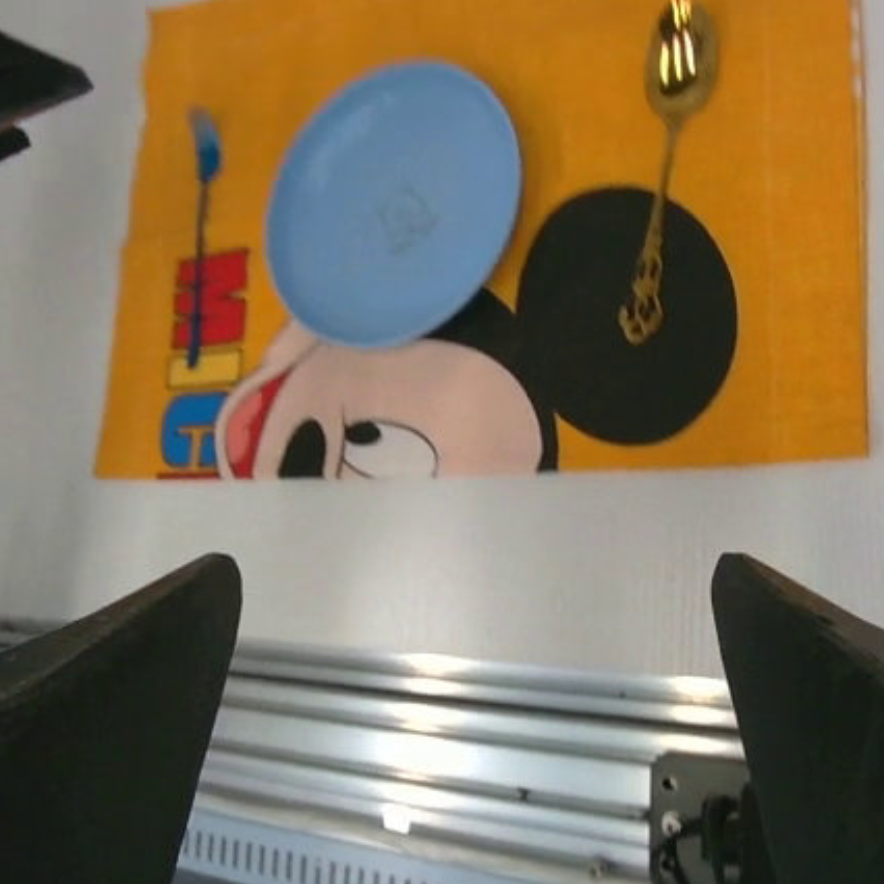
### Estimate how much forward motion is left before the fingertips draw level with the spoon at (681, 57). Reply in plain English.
The spoon at (681, 57) lies ahead of the gripper tips, along the gripper axis, by 40.0 cm.

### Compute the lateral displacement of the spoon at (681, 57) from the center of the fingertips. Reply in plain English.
I need to move sideways to line up with the spoon at (681, 57), and the move is 11.5 cm to the right.

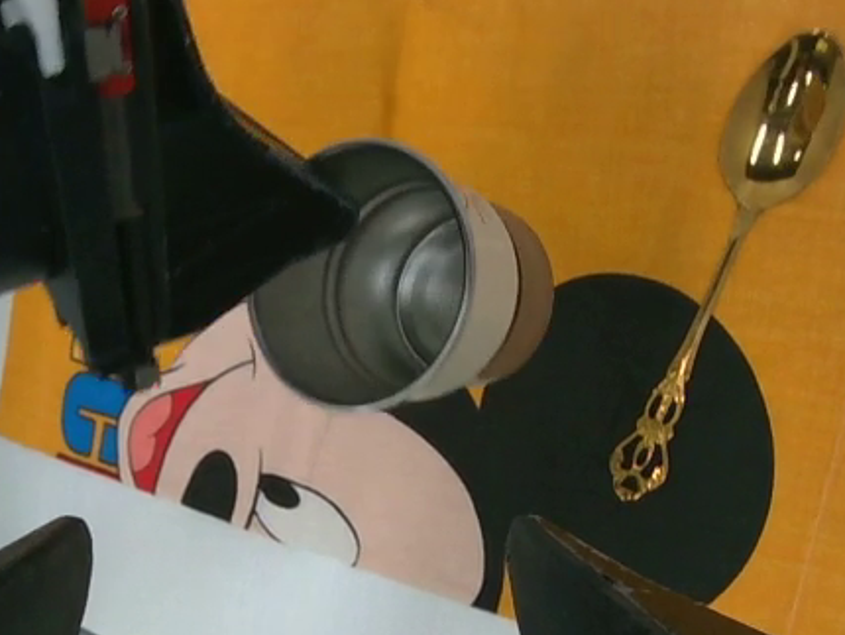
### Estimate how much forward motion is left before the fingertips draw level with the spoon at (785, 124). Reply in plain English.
The spoon at (785, 124) lies ahead of the gripper tips, along the gripper axis, by 21.0 cm.

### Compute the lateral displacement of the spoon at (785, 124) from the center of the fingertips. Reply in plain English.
I need to move sideways to line up with the spoon at (785, 124), and the move is 19.4 cm to the right.

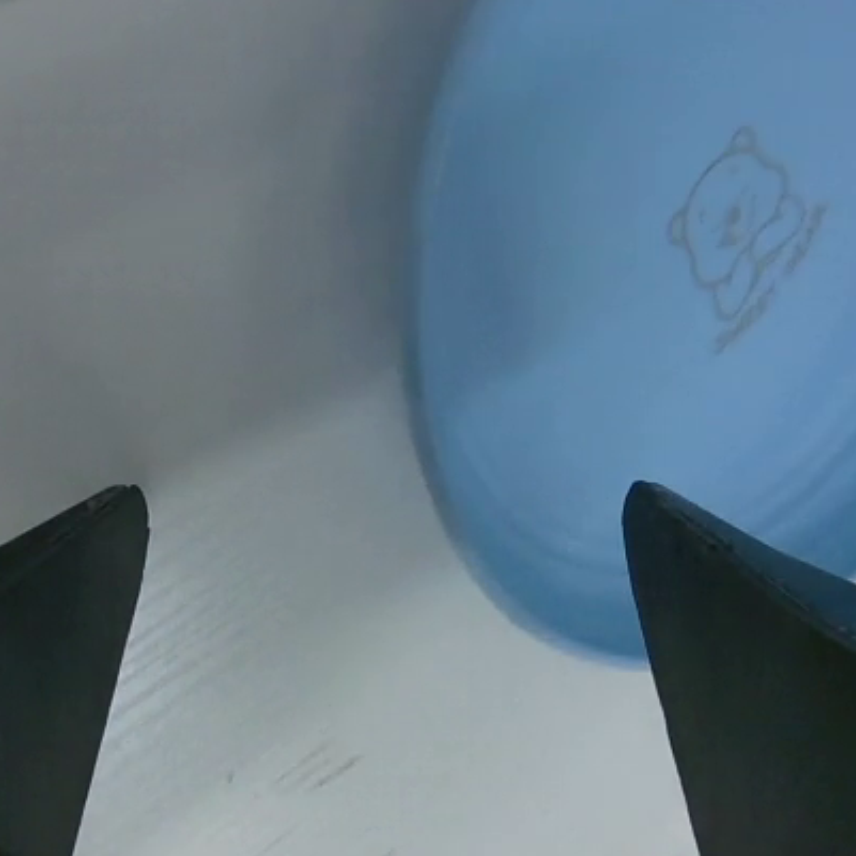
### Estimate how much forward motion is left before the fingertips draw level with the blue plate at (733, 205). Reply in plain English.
The blue plate at (733, 205) lies ahead of the gripper tips, along the gripper axis, by 8.3 cm.

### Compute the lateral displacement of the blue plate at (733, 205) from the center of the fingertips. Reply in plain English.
I need to move sideways to line up with the blue plate at (733, 205), and the move is 8.4 cm to the right.

